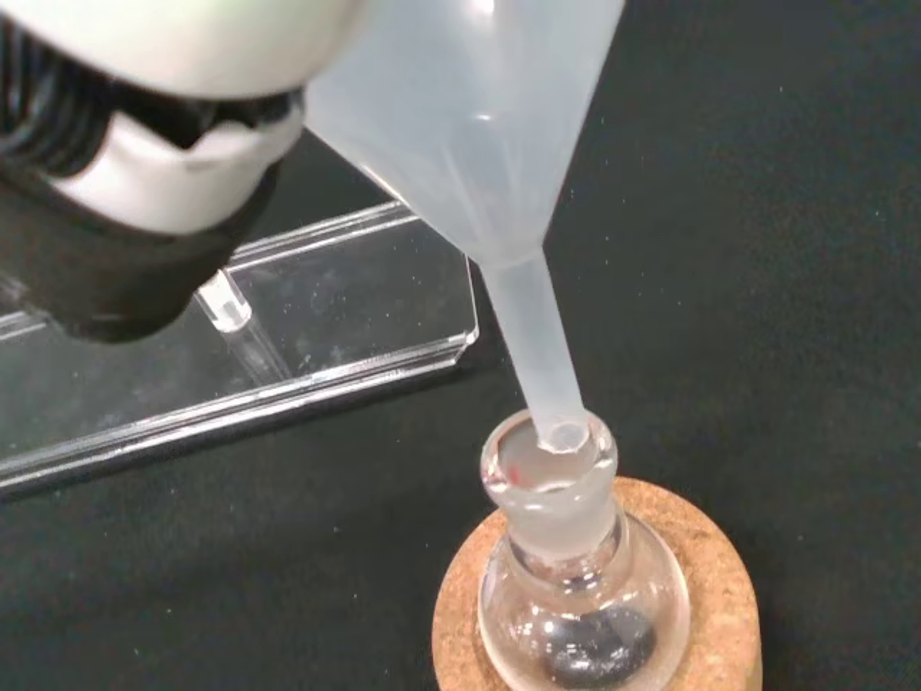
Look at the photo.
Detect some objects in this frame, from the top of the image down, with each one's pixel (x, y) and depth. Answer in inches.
- clear acrylic stand: [351, 304], 13.7 in
- clear glass flask: [577, 592], 7.4 in
- round cork ring: [723, 652], 7.7 in

